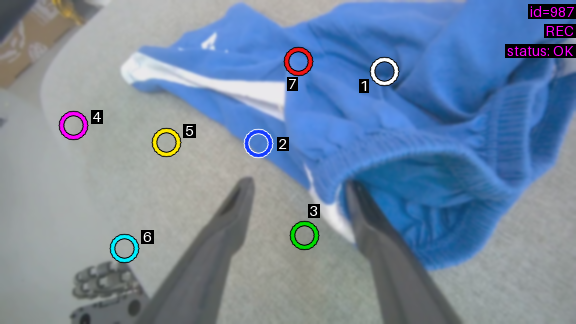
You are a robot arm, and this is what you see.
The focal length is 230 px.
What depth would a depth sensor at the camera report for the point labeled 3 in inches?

5.8

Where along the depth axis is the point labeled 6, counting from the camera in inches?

7.3

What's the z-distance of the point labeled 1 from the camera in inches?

6.1

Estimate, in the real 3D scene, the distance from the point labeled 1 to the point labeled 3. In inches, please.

4.8

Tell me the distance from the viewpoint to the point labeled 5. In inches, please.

8.0

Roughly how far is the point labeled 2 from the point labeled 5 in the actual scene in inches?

3.6

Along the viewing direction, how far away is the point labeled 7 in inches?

7.0

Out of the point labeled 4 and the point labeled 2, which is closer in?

point labeled 2

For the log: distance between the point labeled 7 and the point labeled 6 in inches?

8.0

